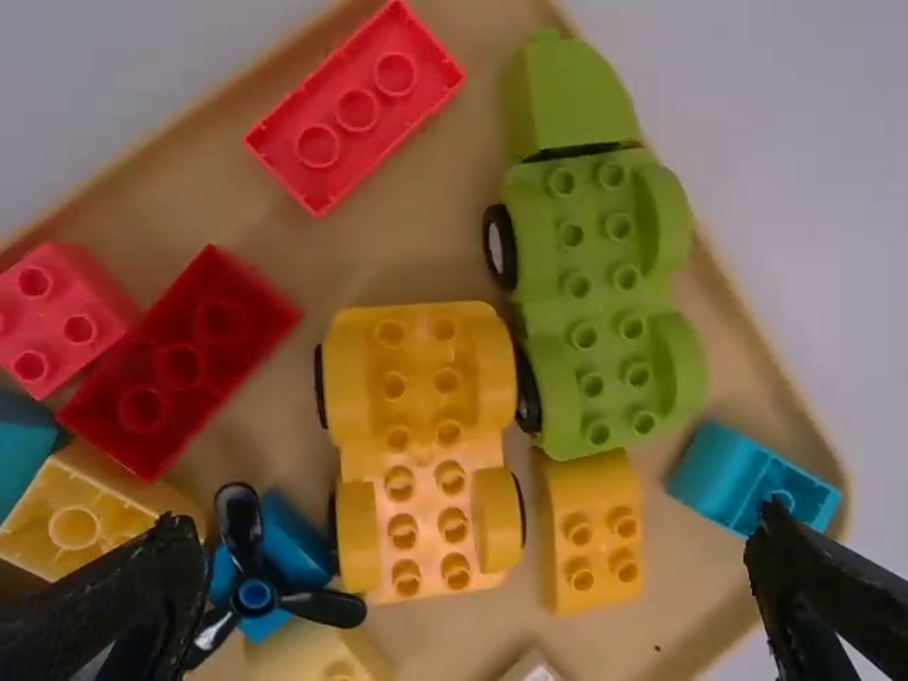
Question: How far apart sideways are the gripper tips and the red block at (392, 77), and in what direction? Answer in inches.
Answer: left 0.9 in

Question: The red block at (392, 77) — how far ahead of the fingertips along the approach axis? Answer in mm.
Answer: 118 mm

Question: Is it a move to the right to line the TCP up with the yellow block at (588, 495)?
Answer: yes

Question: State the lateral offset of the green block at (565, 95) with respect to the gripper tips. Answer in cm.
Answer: right 2.9 cm

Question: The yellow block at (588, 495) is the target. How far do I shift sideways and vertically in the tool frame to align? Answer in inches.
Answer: right 1.6 in, then down 2.3 in

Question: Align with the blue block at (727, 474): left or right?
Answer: right

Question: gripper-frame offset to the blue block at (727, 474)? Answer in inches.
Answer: right 3.7 in, then down 2.2 in, then forward 3.5 in

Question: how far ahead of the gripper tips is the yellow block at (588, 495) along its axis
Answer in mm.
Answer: 78 mm

